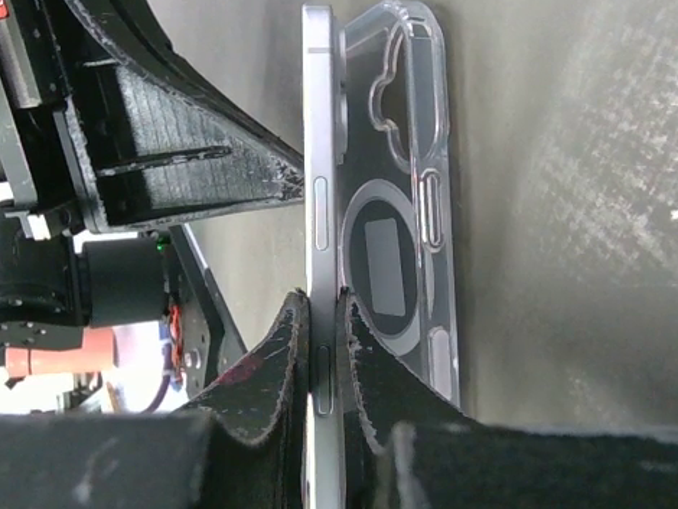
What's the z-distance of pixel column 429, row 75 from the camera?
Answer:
14.6 centimeters.
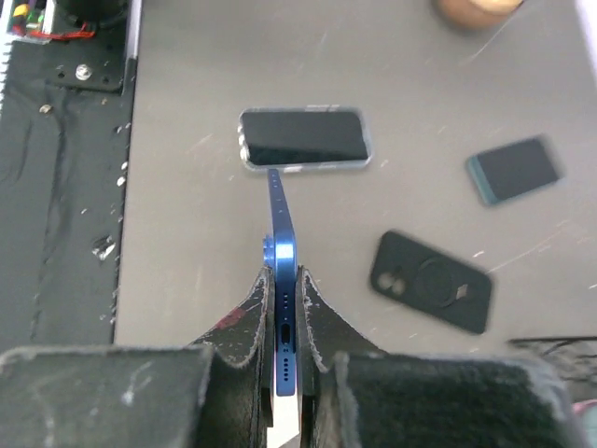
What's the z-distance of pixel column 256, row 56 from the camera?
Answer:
43.5 centimeters.
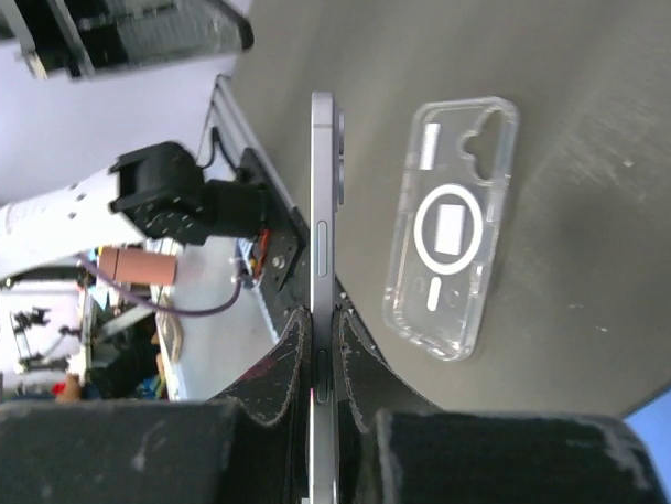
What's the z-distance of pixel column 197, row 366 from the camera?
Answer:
70.5 centimeters.
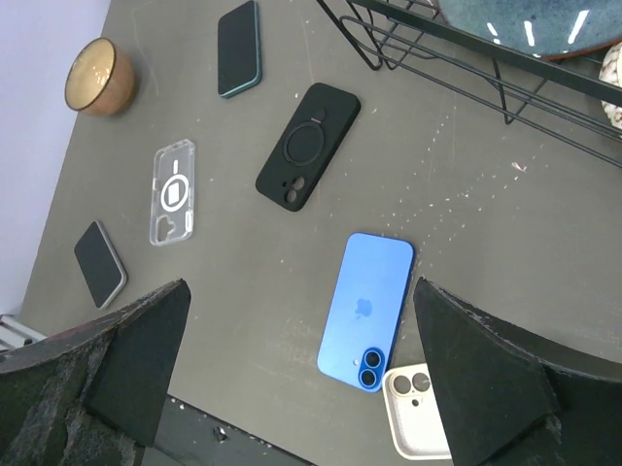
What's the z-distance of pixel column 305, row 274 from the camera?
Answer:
42.0 centimeters.
